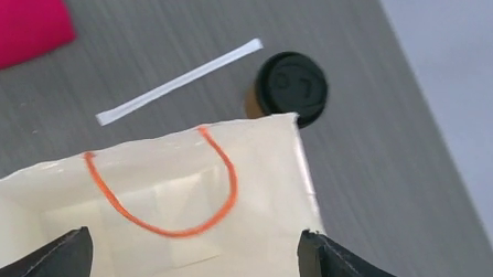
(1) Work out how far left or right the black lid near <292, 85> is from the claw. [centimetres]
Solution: Right by 10.0 cm
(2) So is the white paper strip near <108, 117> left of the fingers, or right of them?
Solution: Left
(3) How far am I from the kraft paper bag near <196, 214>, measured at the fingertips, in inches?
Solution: 15.8 in
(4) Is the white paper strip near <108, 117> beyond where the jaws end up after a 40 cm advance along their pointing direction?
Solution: No
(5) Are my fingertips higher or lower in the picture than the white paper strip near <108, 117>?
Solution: Lower
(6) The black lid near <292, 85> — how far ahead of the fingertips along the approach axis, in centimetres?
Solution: 31.7 cm
